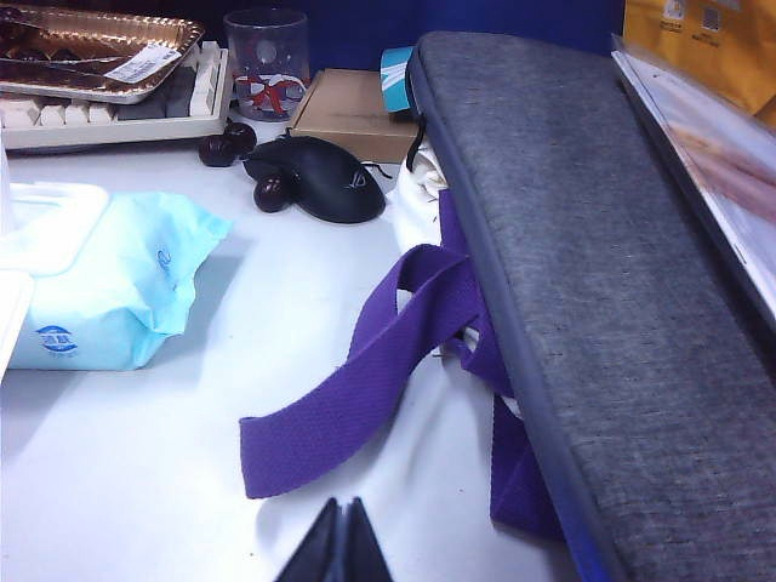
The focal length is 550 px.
would 20 inches of forward travel leave the gripper short of the mouse no
Estimate the distance from the fingertips to the purple cloth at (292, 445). (Unit: inches) 4.5
left or right to line up w/ the mouse? left
